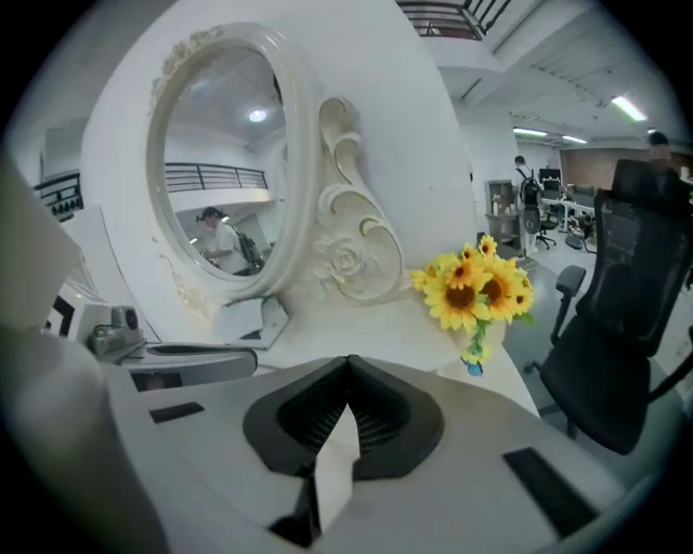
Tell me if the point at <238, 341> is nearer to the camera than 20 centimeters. No
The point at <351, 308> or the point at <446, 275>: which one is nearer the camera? point at <446, 275>
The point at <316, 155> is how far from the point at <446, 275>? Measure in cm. 23.2
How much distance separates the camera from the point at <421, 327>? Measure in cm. 21.3
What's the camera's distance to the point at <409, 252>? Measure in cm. 27.3
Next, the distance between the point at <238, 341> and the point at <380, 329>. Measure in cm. 25.5
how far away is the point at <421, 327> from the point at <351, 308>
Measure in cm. 13.0
